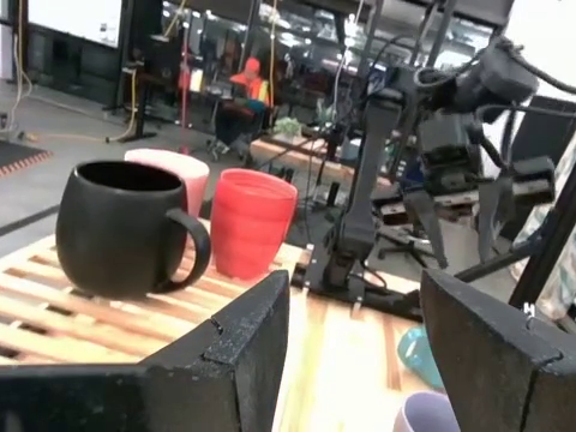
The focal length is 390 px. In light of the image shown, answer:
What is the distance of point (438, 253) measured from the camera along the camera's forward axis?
0.436m

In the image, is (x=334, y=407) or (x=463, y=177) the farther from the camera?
(x=334, y=407)

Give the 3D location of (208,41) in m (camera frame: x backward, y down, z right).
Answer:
(-5.137, -2.264, -1.024)

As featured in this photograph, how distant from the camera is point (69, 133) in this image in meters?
4.636

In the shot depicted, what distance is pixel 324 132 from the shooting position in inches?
88.12

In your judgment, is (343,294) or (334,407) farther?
(343,294)

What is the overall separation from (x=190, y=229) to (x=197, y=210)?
9.8cm

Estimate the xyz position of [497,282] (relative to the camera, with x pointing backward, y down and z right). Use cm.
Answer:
(-340.3, 61.1, 192.4)

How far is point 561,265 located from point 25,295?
4.444m

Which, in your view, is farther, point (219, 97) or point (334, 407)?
point (219, 97)

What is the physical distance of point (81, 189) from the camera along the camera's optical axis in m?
0.314

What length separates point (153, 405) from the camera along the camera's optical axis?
3.7 cm

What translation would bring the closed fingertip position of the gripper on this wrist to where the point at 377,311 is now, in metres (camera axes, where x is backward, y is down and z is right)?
(-0.707, 0.183, 0.172)

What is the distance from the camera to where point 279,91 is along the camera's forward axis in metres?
5.247

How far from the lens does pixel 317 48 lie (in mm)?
5161

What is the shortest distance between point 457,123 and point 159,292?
36.7 cm

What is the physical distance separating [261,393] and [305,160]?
6.994 feet

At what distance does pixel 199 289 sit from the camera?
16.35 inches

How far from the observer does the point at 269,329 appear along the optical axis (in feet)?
0.256

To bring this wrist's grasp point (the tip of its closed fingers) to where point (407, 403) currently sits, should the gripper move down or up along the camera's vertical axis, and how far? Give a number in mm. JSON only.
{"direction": "down", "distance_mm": 193}

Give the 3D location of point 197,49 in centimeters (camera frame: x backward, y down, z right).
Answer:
(-515.0, -215.5, -116.3)

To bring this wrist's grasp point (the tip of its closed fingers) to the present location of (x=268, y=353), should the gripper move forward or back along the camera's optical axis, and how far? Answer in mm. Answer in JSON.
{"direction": "back", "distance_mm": 30}

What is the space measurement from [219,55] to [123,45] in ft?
3.909

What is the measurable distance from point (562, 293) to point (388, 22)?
387.0 centimetres

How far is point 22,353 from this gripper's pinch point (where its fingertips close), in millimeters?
312

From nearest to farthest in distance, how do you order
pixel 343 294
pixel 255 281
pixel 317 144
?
1. pixel 255 281
2. pixel 343 294
3. pixel 317 144

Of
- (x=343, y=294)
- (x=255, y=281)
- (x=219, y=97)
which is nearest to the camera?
(x=255, y=281)
